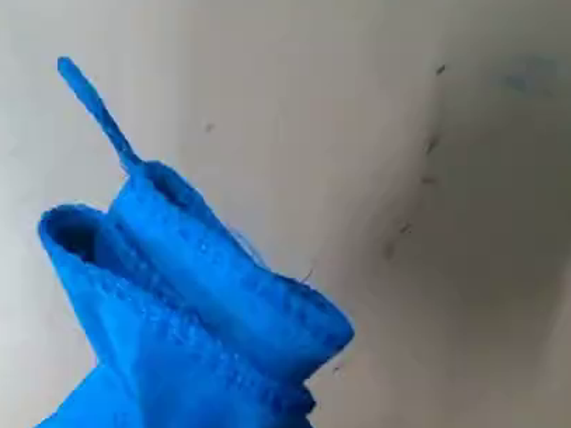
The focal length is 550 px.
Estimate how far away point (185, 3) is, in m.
0.283
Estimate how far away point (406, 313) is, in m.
0.305
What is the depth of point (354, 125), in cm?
28.7
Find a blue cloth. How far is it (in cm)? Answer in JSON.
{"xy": [209, 340], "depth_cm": 11.4}
